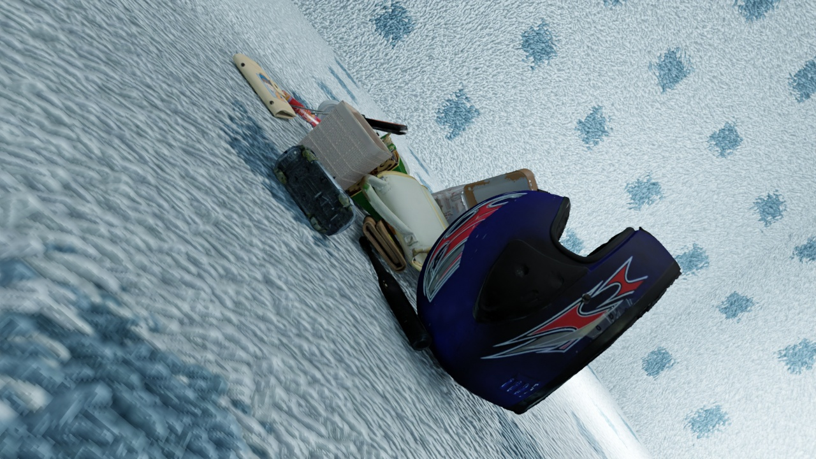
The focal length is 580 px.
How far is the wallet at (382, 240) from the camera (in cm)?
85.9
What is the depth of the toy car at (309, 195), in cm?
71.4
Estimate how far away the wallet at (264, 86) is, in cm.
94.6
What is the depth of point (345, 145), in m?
0.792
